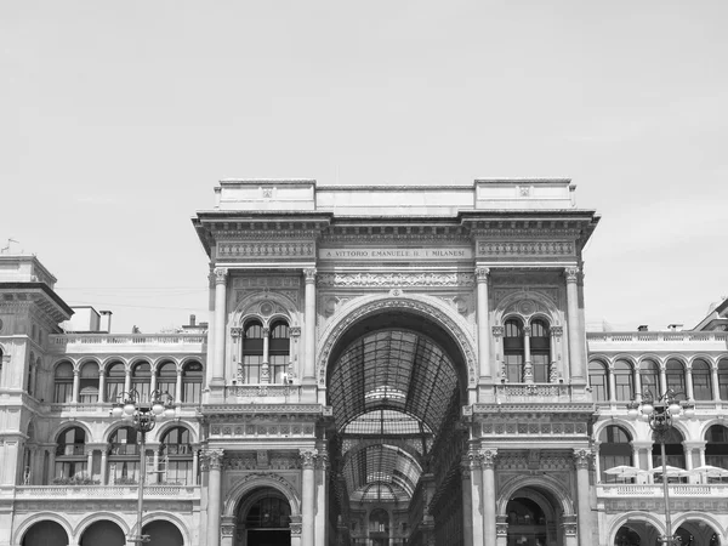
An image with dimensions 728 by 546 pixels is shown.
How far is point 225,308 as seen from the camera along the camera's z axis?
66125mm

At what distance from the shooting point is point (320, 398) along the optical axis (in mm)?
64812

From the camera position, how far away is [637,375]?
260 ft

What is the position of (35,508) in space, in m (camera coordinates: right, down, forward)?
(-21.37, 15.37, 70.00)

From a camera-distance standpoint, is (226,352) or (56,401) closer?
(226,352)

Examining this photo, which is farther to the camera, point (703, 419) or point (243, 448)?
point (703, 419)

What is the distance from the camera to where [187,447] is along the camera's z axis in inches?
3088

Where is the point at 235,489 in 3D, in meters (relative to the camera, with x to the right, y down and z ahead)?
(-7.57, 12.81, 63.59)

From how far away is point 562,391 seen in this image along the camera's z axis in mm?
64562

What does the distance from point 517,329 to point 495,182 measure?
952 cm

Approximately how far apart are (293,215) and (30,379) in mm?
23205

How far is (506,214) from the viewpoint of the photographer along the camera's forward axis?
66.1 m

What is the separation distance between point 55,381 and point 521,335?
1339 inches

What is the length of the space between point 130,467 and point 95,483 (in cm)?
353

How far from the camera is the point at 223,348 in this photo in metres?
65.5

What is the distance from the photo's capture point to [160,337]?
78.8 metres

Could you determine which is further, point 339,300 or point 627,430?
point 627,430

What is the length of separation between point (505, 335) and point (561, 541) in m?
12.9

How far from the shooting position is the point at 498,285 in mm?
67188

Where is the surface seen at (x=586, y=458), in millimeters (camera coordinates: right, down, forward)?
(13054, 10849, 63031)

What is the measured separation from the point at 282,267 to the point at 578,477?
21.7 m
